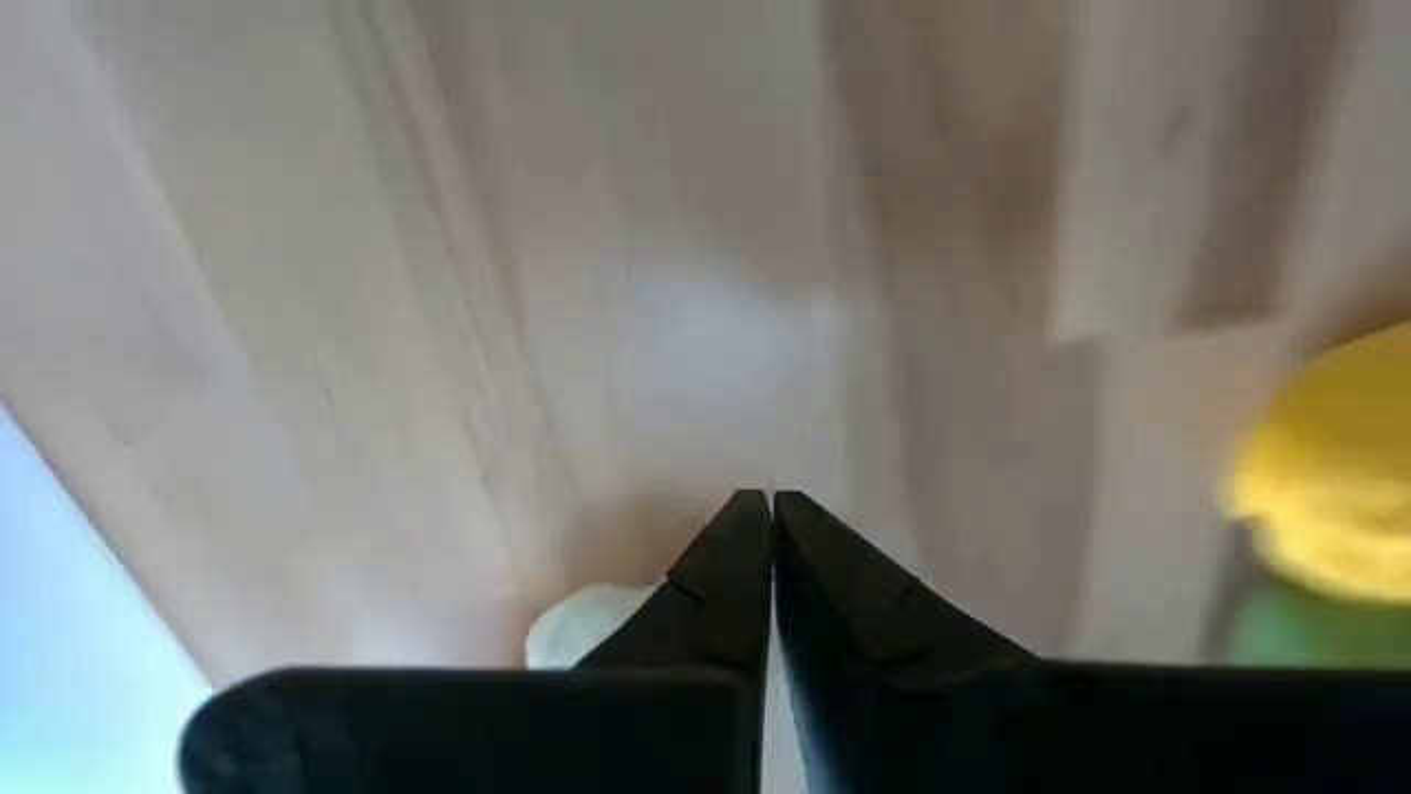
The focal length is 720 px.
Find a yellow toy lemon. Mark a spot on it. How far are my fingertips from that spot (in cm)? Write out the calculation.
Where the fingertips would meet: pixel (776, 527), depth ~ 11.0 cm
Yellow toy lemon: pixel (1319, 475), depth ~ 12.1 cm
Forward = object depth - fingertip depth = 12.1 - 11.0 = 1.1 cm
Right of the fingertips ~ 9.5 cm
Down from the fingertips ~ -0.7 cm
Distance = sqrt(forward**2 + right**2 + down**2) = sqrt(1.1**2 + 9.5**2 + (-0.7)**2) = 9.6 cm
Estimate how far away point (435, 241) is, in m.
0.148
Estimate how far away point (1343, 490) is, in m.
0.118
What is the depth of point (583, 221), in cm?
14.3
